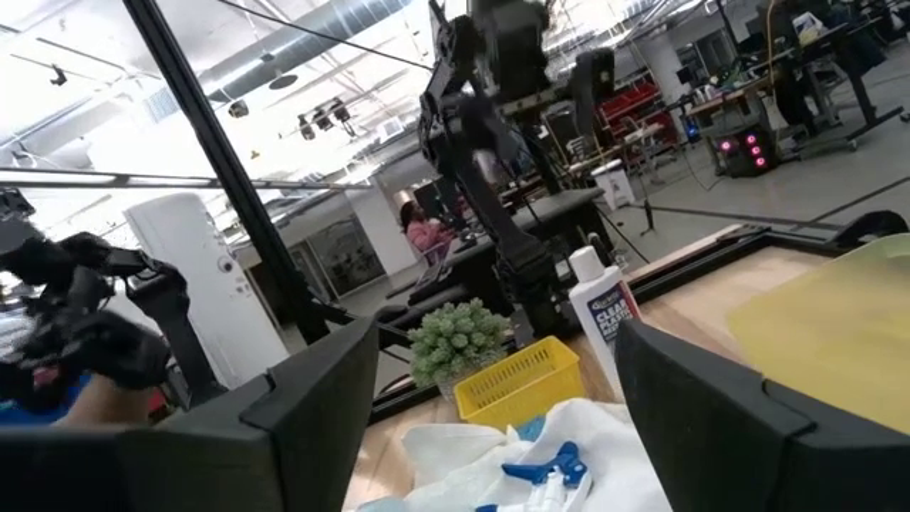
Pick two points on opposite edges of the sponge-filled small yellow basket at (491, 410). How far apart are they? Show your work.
Physical span ≈ 15.3 cm
Edges: (459, 414), (577, 361)
Span in the image = √((577 − 459)² + (414 − 361)²) = 129 px
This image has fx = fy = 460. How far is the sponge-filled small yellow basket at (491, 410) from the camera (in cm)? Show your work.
Distance from the camera = focal length × physical span ÷ span in the image = 460 × 15.3 ÷ 129 = 54.6 cm
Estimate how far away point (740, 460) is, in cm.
6.7
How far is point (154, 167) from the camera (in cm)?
370.9
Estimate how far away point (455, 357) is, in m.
0.640
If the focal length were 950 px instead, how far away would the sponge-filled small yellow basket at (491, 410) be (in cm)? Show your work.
Distance from the camera = focal length × physical span ÷ span in the image = 950 × 15.3 ÷ 129 = 112.7 cm
